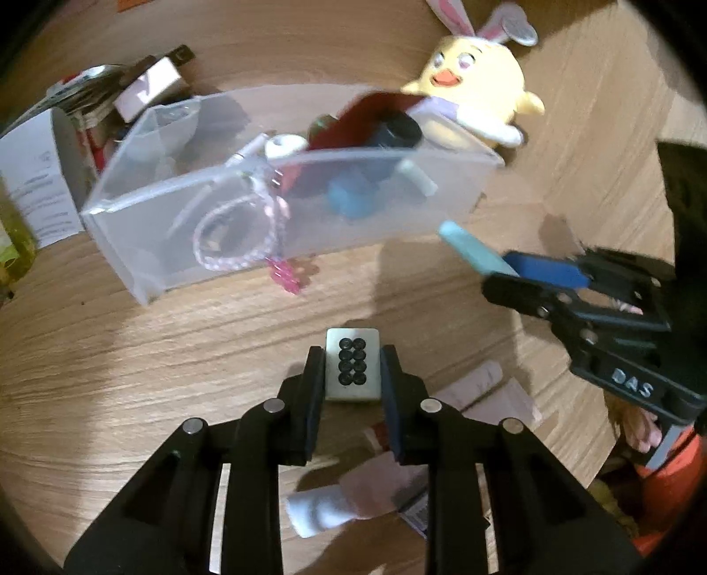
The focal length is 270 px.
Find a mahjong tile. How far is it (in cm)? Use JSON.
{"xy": [352, 365], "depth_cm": 11.7}
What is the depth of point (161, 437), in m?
0.10
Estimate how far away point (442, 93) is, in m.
0.25
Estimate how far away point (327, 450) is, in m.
0.11
